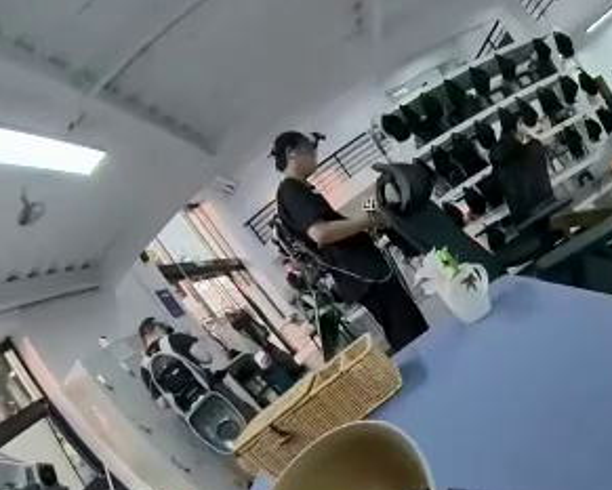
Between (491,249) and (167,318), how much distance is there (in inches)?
155.77

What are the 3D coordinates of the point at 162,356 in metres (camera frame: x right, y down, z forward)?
(-1.022, 0.697, 2.207)

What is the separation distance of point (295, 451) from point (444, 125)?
8.992 feet

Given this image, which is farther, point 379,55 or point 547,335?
point 379,55

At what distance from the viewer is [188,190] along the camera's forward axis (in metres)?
3.546

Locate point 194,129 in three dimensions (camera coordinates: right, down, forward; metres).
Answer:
(-1.064, -1.080, 3.209)

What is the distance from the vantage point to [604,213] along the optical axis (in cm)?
76.2

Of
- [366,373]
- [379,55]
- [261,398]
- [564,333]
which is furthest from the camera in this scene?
[261,398]

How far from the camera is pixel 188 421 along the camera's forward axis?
1978 mm

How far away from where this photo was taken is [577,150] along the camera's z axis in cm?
223.0

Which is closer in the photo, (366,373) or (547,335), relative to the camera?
(547,335)

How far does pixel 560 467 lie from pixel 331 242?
145.5 centimetres

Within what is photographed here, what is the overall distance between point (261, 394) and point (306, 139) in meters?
3.520

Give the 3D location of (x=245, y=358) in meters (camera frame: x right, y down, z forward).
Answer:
(-0.912, 1.514, 4.458)

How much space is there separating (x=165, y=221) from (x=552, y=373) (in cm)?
393.8

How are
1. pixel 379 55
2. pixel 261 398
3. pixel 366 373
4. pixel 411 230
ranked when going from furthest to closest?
pixel 261 398, pixel 379 55, pixel 411 230, pixel 366 373

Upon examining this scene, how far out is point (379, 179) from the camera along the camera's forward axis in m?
1.024

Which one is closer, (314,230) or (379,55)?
(314,230)

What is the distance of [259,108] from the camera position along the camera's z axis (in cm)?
343.5

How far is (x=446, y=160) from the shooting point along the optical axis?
2.496 meters

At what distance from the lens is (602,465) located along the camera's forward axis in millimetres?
111

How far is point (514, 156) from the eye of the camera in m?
1.913

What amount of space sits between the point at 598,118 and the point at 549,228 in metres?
2.271
